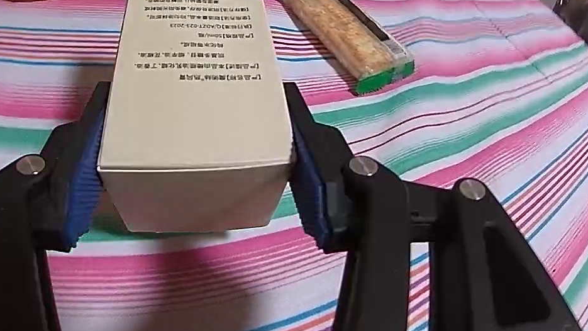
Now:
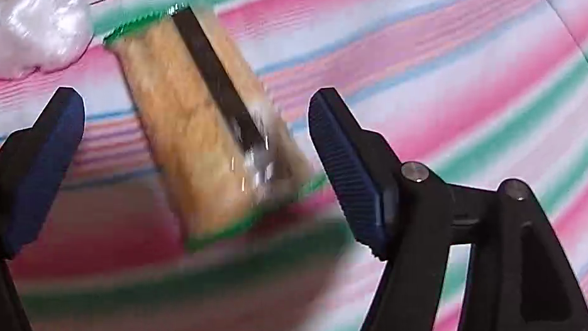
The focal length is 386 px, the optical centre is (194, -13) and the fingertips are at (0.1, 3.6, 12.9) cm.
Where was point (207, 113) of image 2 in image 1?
[356, 24]
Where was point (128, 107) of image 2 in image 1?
[294, 28]
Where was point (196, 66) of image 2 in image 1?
[344, 6]
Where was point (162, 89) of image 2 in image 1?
[326, 13]
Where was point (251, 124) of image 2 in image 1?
[379, 31]
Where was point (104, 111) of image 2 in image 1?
[282, 27]
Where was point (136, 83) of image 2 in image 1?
[306, 11]
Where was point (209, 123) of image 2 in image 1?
[358, 28]
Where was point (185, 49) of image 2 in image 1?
out of view
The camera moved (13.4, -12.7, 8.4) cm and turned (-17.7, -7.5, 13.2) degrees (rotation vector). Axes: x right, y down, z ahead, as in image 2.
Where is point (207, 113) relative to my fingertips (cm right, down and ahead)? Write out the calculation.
Match in image 1: (356, 24)
Lens distortion: small
Without the rotation = (356, 24) rotated by (17.7, 7.5, -13.2) degrees = (416, -146)
Parallax in y = -146 - 113 = -259 px
Pixels from centre = -146 - (-13) = -133 px
Depth = (focal length · move down - pixels from centre · move ahead) / parallax = (386 · (-12.7) - (-133) · 8.4) / (-259) = (-4902.2 - (-1117.2)) / (-259) = -3785 / (-259) = 14.6 cm
Right of the camera = (x - centre x) · depth / focal length = (207 - 194) · 14.6 / 386 = 0.5 cm
Down from the camera = (y - centre y) · depth / focal length = (113 - (-13)) · 14.6 / 386 = 4.8 cm
Offset = (right, down, depth) - fingertips = (0.5, 4.8, 14.6) - (0.1, 3.6, 12.9) = (0.4, 1.2, 1.7) cm
Between the fingers? maybe
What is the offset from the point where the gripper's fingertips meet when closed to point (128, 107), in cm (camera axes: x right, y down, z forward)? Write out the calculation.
Match in image 1: (294, 28)
Lens distortion: small
Without the rotation = (294, 28) rotated by (17.7, 7.5, -13.2) degrees = (346, -125)
Parallax in y = -125 - 107 = -232 px
Pixels from centre = -125 - (-13) = -112 px
Depth = (focal length · move down - pixels from centre · move ahead) / parallax = (386 · (-12.7) - (-112) · 8.4) / (-232) = (-4902.2 - (-940.8)) / (-232) = -3961.4 / (-232) = 17.1 cm
Right of the camera ≈ -3.0 cm
Down from the camera ≈ 5.6 cm
Offset = (right, down, depth) - fingertips = (-3.0, 5.6, 17.1) - (0.1, 3.6, 12.9) = (-3.1, 2.0, 4.2) cm
Between the fingers? no
